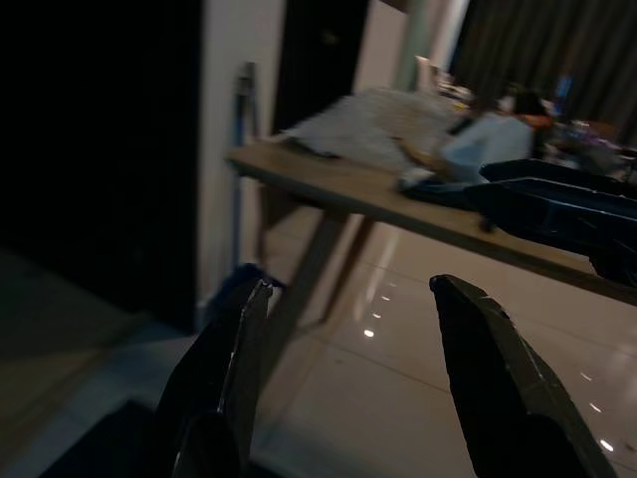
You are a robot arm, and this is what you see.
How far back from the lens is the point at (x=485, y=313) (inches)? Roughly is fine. About 3 in from the camera.
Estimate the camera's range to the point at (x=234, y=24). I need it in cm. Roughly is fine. It's roughly 91 cm from the lens.
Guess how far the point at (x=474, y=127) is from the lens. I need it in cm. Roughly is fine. It's roughly 59 cm from the lens.
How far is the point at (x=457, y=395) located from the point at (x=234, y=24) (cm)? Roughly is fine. ~100 cm
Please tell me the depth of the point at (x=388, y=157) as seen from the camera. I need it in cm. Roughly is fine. About 59 cm from the camera.
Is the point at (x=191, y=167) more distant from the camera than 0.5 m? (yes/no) yes
